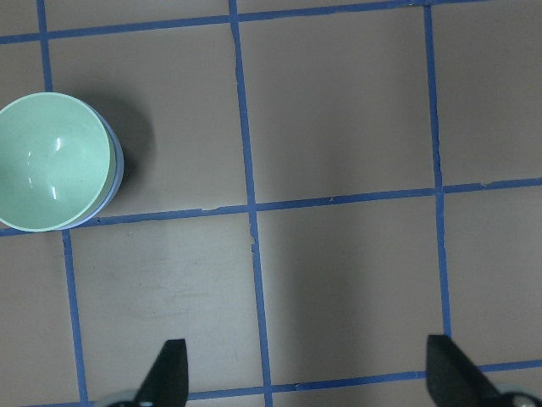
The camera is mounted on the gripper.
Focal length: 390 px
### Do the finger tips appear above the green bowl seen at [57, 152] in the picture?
No.

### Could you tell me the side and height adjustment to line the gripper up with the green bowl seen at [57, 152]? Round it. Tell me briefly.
About 28 centimeters left and 9 centimeters up.

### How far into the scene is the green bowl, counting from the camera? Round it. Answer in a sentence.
The green bowl sits about 49 centimeters away.

